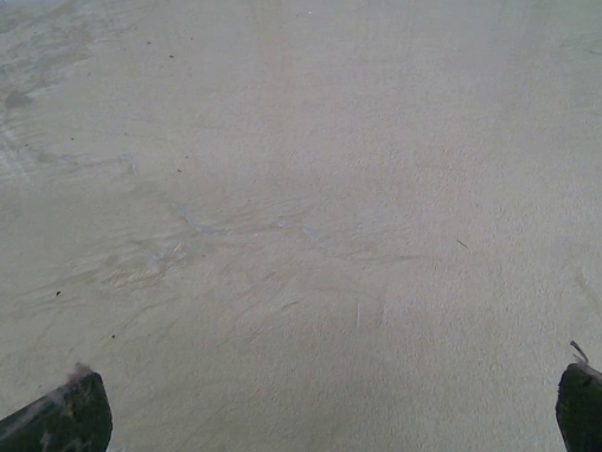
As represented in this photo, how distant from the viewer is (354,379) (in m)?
0.163

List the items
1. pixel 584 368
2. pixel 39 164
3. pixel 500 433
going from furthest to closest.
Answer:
pixel 39 164 > pixel 500 433 > pixel 584 368

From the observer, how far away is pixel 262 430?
0.155 metres

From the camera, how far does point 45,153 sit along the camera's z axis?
0.253m

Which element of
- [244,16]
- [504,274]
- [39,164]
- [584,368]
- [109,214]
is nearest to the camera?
[584,368]

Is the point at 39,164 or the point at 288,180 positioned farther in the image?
the point at 39,164

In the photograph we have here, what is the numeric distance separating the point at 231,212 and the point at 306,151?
53 mm

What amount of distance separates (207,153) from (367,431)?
0.158 metres

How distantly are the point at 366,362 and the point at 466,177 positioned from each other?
0.108 meters

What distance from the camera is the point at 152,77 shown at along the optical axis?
11.56 inches

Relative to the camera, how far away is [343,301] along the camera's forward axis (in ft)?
0.601

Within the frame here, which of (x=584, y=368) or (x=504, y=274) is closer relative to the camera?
(x=584, y=368)

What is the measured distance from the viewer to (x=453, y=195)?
215mm

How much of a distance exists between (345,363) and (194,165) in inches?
5.08

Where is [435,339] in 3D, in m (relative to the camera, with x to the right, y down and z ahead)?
(0.051, 0.043, 0.170)

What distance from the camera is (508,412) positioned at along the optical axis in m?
0.152

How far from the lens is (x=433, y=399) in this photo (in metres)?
0.156

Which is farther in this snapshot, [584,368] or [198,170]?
[198,170]

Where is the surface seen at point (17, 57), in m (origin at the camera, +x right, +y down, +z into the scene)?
(-0.191, -0.114, 0.320)

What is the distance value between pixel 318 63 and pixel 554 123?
0.471 feet

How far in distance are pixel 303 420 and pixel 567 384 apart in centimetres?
9.3

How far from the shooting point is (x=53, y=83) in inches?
11.66

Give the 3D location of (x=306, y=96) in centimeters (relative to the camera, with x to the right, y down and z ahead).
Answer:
(0.3, -7.5, 27.1)
